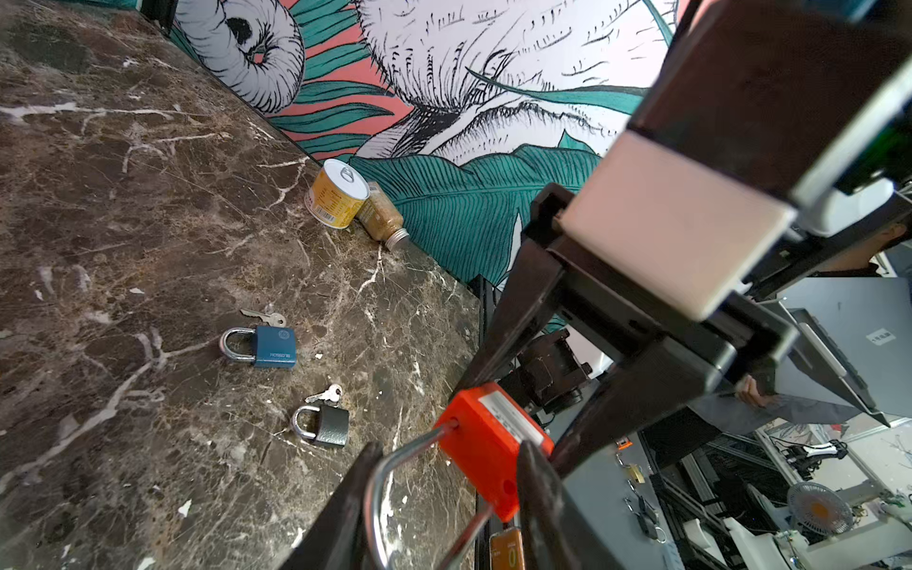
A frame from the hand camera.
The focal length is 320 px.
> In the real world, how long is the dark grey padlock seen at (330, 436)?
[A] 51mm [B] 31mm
[A]
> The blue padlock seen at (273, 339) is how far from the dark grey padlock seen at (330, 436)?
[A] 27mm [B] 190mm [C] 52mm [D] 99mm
[D]
